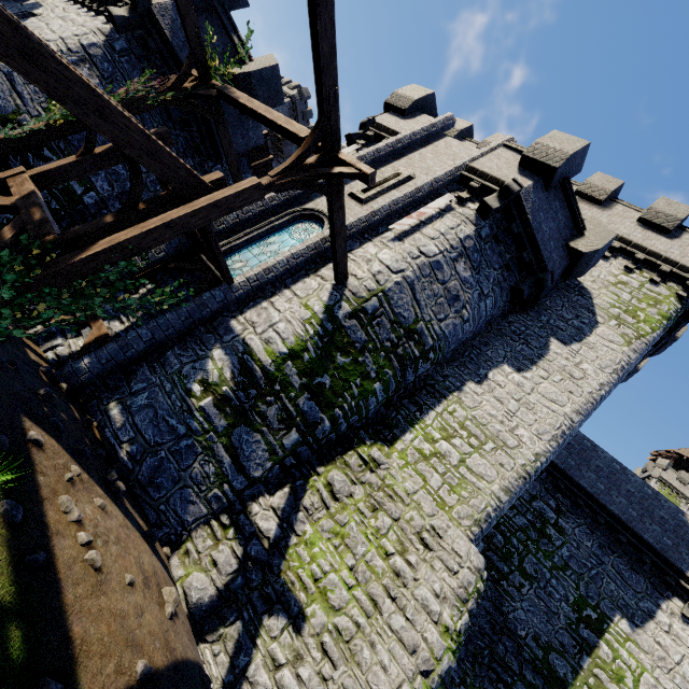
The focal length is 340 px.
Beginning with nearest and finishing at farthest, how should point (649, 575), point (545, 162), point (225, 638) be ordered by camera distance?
point (225, 638), point (545, 162), point (649, 575)

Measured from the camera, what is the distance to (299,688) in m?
6.45

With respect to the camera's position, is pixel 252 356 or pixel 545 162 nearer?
pixel 252 356

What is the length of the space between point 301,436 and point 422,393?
4.49 m

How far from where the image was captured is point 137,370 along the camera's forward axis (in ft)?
27.3

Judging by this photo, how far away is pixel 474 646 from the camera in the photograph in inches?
535

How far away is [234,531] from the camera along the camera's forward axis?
26.5 feet

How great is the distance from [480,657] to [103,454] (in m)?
15.7

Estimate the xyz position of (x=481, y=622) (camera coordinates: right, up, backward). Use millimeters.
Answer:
(5615, -11385, -14094)

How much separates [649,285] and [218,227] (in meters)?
16.5

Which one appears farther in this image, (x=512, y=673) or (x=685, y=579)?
(x=685, y=579)

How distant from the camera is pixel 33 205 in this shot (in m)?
6.71

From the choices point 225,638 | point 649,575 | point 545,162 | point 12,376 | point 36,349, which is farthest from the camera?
point 649,575

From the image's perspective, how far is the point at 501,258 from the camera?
11.8m

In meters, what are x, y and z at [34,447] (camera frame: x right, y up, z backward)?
(-4.25, -1.41, -4.73)

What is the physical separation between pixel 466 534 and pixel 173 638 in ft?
23.1

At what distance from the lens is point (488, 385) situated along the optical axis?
37.6 feet

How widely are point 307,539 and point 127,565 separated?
4217mm

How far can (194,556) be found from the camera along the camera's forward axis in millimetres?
7688

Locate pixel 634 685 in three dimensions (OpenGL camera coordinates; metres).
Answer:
(10.97, -12.89, -13.03)

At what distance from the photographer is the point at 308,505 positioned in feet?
28.6

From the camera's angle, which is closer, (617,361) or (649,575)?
(617,361)

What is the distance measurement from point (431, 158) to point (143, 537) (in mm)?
14822
